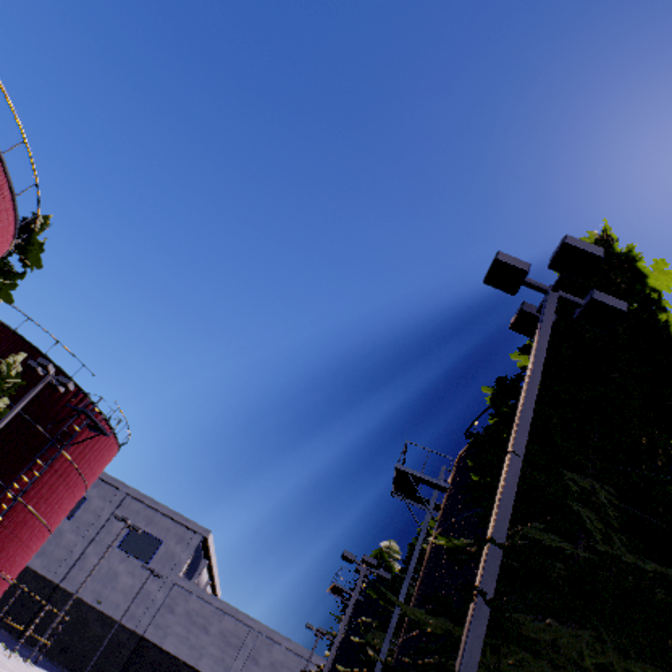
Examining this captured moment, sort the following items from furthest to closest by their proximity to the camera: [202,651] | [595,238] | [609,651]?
[202,651]
[595,238]
[609,651]

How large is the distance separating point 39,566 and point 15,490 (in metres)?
32.7

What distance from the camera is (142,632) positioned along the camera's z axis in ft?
176

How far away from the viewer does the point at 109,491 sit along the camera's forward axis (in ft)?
200

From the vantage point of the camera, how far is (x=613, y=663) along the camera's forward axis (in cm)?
624

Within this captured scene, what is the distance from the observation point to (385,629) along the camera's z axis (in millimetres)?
25032

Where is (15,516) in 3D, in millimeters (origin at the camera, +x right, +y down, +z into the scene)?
(-17578, 9686, 30186)

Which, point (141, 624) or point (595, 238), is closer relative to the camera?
point (595, 238)

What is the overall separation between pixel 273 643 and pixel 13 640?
2400 cm

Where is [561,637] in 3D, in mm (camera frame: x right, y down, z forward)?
(2873, 3755, 6856)

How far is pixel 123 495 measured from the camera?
60624mm

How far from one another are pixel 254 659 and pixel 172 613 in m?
9.38

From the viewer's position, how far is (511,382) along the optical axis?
10.0 m

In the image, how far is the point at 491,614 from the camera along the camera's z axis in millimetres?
6163

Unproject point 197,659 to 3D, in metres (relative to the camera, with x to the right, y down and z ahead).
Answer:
(-13.06, 30.64, 53.39)

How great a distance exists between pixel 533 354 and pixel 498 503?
8.63ft

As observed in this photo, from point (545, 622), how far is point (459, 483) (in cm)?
974

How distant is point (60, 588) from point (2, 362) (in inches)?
1525

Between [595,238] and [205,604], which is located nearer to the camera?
[595,238]

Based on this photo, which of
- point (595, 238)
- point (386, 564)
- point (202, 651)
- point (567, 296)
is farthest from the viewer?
point (202, 651)

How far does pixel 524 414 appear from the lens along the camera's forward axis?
7.67 meters

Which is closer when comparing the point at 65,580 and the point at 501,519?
the point at 501,519

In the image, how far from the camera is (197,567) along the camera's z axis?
217 ft
